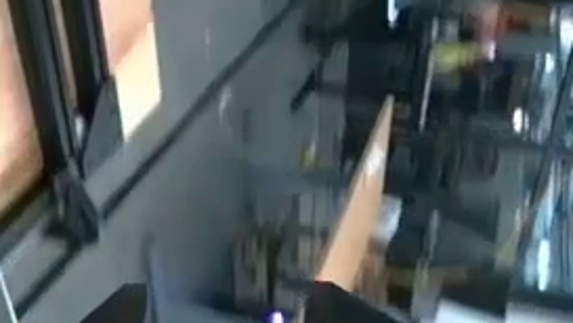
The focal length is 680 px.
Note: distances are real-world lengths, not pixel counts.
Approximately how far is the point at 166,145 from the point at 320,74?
6.617ft

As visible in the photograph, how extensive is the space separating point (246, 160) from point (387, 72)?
1.196 m

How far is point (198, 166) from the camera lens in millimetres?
2847

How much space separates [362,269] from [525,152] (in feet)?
4.646

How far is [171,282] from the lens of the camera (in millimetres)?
2755

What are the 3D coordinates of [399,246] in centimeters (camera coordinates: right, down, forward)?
(61.8, 48.3, 398.4)

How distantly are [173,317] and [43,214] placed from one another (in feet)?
7.602

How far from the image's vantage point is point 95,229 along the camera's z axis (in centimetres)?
48.7

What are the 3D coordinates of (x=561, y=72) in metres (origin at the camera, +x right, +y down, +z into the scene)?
(1.481, -0.483, 4.055)

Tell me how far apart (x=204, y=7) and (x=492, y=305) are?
2290 millimetres

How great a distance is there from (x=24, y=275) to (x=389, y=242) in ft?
12.109

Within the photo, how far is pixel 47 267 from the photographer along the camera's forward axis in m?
0.469

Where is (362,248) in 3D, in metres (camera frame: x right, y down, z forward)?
(0.350, 0.425, 3.400)

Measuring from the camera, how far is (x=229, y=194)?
10.788 feet

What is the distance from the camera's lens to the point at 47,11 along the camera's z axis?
1.363 feet

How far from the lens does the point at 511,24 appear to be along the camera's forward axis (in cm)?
394.4

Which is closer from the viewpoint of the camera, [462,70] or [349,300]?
[349,300]

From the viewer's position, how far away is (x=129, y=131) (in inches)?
22.63

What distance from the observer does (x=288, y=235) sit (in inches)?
164.52
